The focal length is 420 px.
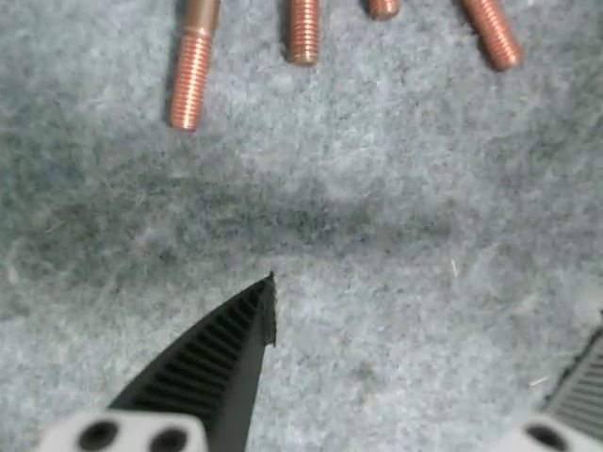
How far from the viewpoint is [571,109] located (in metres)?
0.147

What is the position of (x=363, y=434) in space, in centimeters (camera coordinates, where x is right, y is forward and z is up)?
(2.1, 14.7, -7.2)

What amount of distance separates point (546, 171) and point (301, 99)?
88 millimetres

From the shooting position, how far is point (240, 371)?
0.315 feet

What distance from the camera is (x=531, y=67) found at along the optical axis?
0.475ft

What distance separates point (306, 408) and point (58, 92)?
13.1 cm

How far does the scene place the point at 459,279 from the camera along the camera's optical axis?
147mm

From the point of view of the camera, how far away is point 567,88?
0.146 m

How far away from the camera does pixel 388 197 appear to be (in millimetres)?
144

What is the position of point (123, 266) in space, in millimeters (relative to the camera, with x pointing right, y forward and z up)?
(-57, 138, -13)

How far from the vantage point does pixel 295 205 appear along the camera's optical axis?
14.2 centimetres

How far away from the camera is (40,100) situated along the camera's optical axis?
134 mm

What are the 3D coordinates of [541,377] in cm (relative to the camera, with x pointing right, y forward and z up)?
(8.5, 15.1, -5.4)

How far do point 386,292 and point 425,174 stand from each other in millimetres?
42

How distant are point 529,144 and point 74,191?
0.497 ft

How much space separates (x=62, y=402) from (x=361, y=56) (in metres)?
0.150

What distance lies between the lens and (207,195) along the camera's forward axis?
0.139 m

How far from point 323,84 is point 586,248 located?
0.108 m
